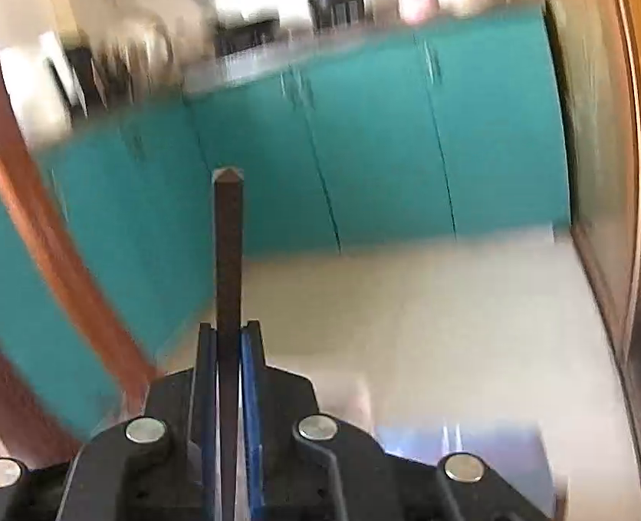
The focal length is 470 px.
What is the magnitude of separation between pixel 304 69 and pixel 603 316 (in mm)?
1164

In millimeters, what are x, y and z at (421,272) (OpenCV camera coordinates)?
(338, 44, 1557)

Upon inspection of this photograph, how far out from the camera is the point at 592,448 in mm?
799

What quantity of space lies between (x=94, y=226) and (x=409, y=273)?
0.999m

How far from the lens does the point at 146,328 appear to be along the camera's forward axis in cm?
132.5

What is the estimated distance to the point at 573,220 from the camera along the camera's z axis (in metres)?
1.447

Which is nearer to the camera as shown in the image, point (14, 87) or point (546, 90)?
point (14, 87)

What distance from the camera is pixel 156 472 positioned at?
0.072 m

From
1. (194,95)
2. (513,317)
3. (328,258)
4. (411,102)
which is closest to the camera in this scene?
(513,317)

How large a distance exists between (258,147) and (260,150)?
12 mm

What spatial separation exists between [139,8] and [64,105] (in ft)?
3.475

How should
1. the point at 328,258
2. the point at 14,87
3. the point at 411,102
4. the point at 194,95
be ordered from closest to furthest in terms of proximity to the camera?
the point at 14,87, the point at 411,102, the point at 194,95, the point at 328,258

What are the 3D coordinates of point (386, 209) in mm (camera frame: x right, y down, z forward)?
(230, -170, 1610)

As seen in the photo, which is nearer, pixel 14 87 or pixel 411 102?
pixel 14 87

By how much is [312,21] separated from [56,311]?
1375mm

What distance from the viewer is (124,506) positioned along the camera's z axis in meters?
0.061

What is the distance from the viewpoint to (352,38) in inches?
52.76

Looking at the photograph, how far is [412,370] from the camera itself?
1173 millimetres

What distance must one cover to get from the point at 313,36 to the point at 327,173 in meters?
0.468

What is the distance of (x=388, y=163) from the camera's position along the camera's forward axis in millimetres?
1524

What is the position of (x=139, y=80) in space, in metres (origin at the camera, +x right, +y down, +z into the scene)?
(-0.658, -0.669, 1.565)

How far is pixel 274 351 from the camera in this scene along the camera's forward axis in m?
1.388

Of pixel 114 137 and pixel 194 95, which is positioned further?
pixel 194 95
